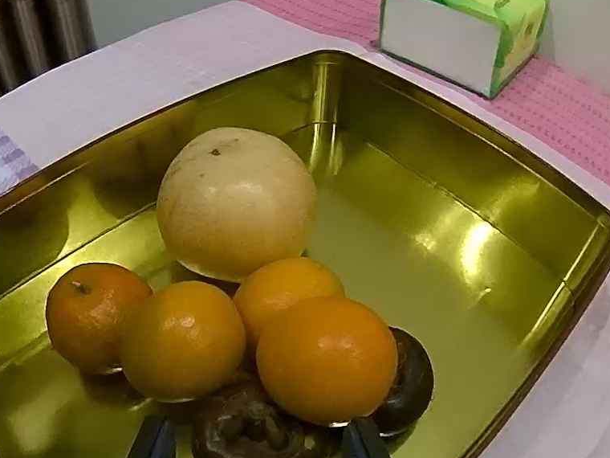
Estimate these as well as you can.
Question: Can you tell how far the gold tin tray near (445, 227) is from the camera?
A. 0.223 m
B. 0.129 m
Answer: A

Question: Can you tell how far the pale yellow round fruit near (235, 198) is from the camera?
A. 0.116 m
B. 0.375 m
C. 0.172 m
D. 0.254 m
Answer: C

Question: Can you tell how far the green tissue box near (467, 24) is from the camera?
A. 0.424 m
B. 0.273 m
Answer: B

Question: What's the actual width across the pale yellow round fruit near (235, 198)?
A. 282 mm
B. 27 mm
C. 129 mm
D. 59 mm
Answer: D

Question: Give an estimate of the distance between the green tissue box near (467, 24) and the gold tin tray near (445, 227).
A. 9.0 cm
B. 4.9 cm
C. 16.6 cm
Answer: C

